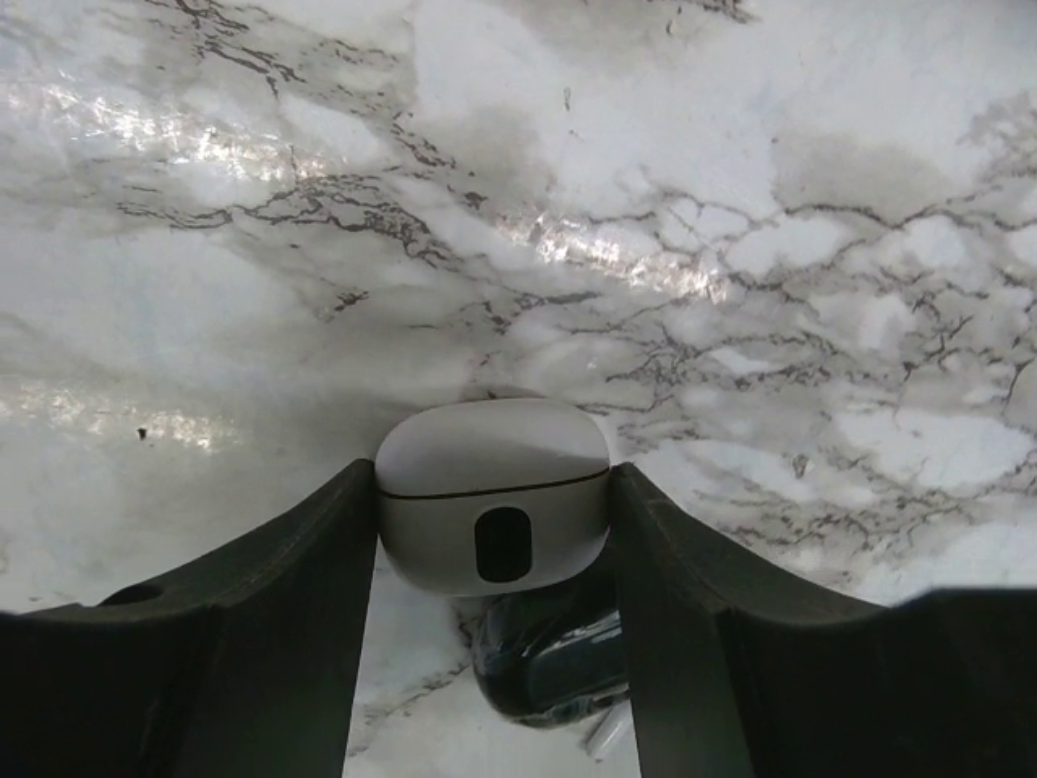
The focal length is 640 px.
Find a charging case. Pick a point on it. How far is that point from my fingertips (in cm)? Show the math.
Where the fingertips would meet: pixel (495, 477), depth: about 14.9 cm
Charging case: pixel (491, 503), depth: about 13.3 cm
Forward = object depth - fingertip depth = 13.3 - 14.9 = -1.6 cm
Right of the fingertips: about 0.0 cm
Down from the fingertips: about 0.4 cm
Distance = sqrt(forward^2 + right^2 + down^2) = sqrt((-1.6)^2 + 0.0^2 + 0.4^2) = 1.6 cm
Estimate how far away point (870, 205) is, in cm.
16.8
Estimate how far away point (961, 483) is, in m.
0.199
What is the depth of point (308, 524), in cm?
10.4
